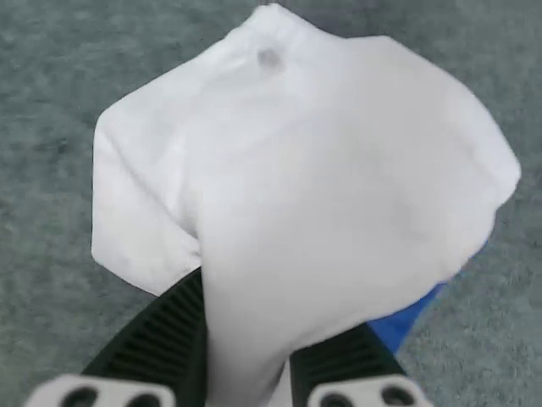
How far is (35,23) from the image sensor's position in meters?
0.250

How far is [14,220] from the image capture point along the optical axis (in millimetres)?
251

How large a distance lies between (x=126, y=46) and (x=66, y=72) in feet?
0.142

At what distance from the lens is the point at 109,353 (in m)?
0.083

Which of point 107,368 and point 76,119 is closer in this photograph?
point 107,368

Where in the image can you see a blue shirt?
(406, 318)

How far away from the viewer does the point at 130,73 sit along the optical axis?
264mm

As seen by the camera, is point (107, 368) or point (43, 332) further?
point (43, 332)

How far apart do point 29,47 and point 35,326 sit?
185mm

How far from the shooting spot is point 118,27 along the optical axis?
0.262m

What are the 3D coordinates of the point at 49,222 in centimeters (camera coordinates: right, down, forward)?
(-15.4, 1.2, 25.6)

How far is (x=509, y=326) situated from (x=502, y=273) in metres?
0.049

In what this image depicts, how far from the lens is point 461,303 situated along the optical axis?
331mm

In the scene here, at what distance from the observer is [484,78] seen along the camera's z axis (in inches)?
12.85

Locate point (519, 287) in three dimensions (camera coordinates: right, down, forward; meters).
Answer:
(0.214, 0.075, 0.342)

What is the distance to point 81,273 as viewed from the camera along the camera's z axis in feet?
0.859

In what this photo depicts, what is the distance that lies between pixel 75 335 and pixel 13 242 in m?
0.075

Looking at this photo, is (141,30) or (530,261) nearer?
(141,30)
